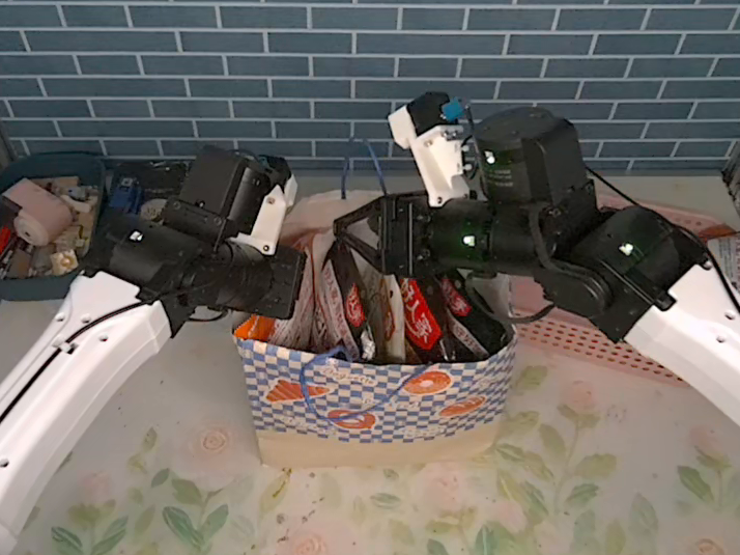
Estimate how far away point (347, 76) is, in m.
1.135
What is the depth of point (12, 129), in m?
1.193
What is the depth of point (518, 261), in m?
0.570
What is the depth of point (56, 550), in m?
0.857
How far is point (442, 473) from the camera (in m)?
0.923
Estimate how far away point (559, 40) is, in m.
1.077
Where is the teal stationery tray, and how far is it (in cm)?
(48, 209), 110.8 cm
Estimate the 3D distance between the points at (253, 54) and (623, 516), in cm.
77.5
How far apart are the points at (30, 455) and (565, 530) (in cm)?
64.4
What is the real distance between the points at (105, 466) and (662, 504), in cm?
66.9
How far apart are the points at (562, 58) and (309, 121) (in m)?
0.387
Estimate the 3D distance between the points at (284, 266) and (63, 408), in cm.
26.9
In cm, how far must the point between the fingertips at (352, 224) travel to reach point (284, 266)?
7.3
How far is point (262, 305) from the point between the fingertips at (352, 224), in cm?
11.1
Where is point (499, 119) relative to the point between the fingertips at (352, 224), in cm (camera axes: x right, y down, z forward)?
10.6, -7.3, -14.2
